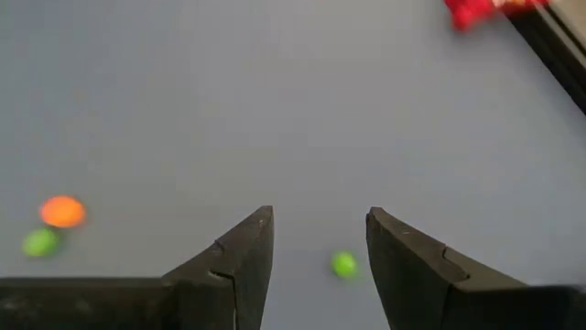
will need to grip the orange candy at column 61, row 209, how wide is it 1.7 centimeters.
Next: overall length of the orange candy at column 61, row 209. 2.4 centimeters.
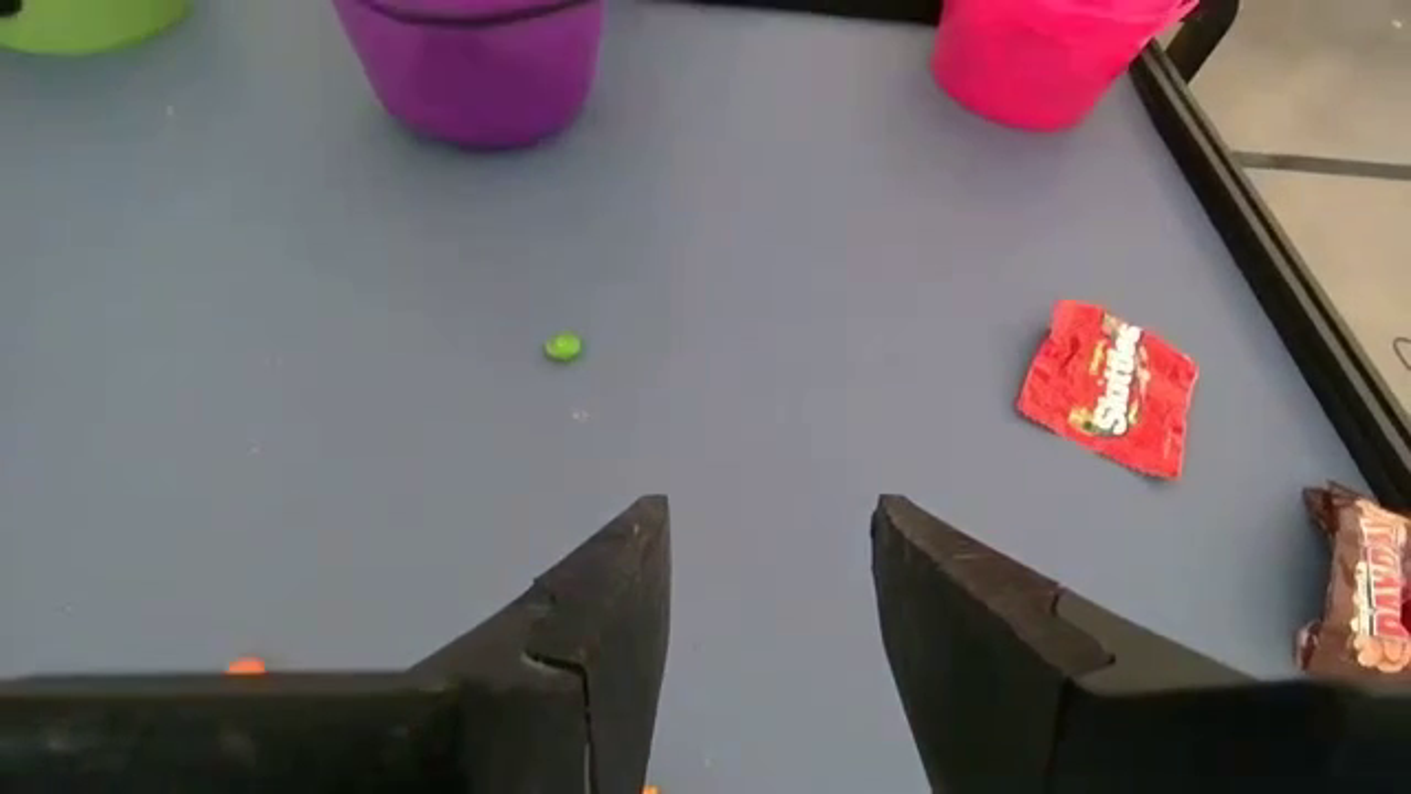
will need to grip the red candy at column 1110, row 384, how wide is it 7.2 centimeters.
